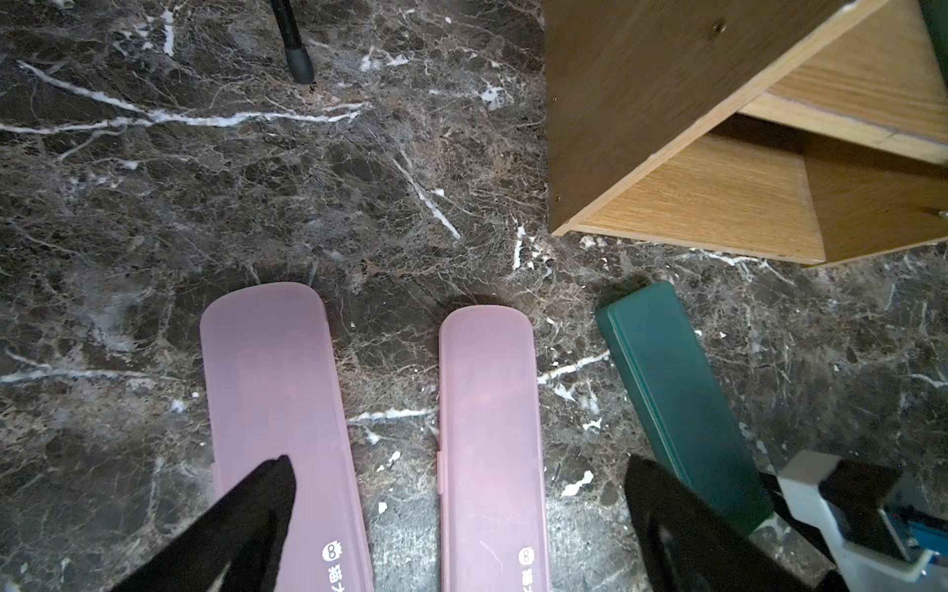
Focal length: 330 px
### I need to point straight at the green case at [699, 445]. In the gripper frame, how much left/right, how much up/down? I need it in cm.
right: 18.3 centimetres, then down: 13.3 centimetres

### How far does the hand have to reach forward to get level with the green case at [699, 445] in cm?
11.7 centimetres

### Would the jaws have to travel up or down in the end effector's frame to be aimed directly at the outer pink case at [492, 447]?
down

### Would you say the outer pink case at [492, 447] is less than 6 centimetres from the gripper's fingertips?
nope

